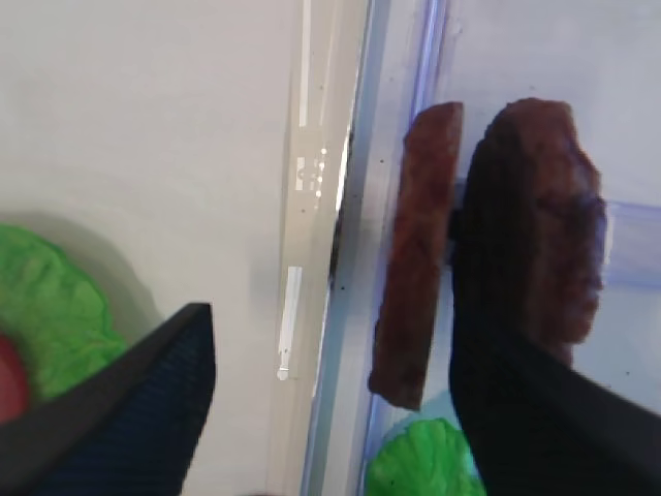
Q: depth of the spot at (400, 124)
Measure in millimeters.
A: 201
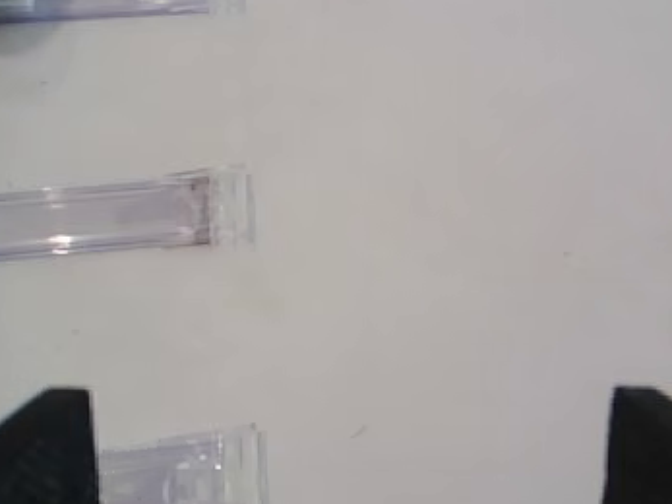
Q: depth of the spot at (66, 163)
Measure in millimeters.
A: 423
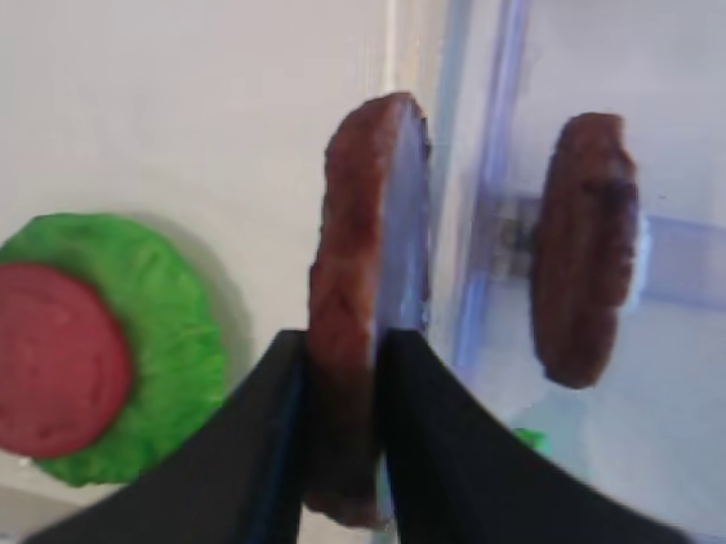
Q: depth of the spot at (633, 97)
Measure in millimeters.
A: 254
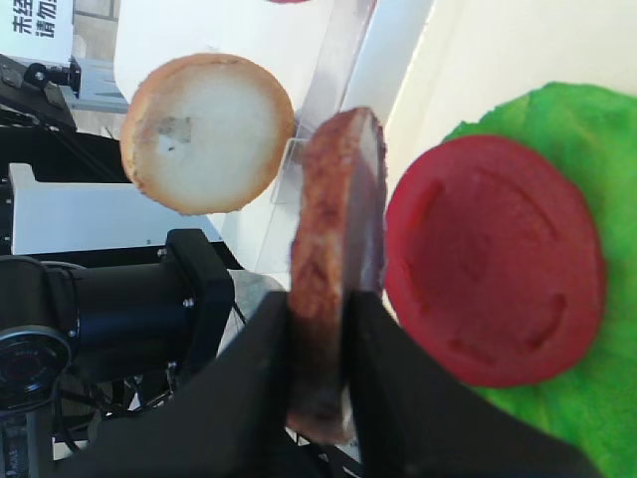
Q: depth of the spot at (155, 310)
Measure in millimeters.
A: 402
